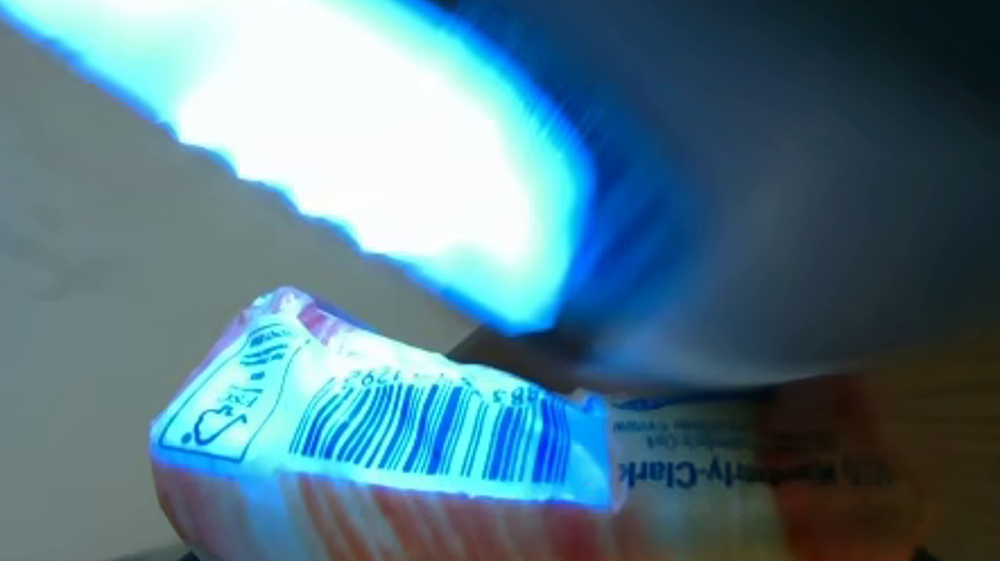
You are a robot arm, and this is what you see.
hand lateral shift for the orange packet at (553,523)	0.3 cm right
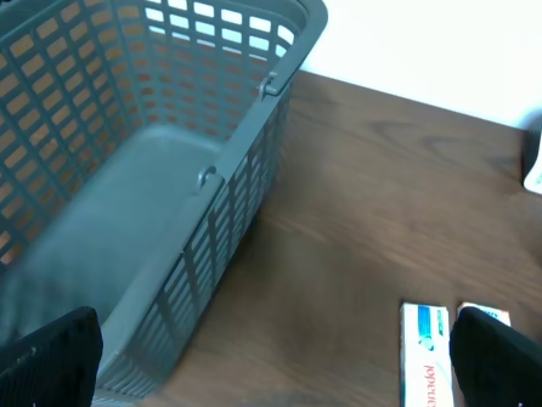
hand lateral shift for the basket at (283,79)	0.8 cm right
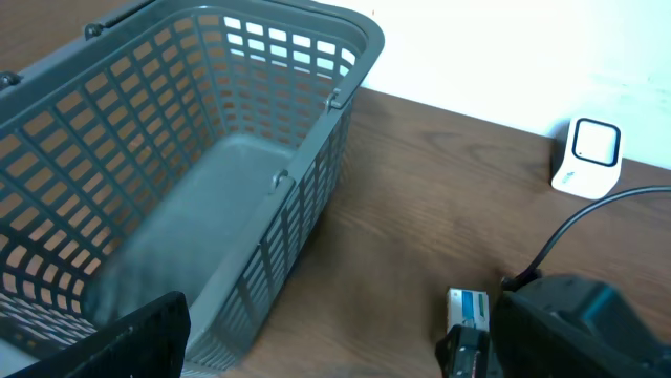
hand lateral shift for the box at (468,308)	17.2 cm right
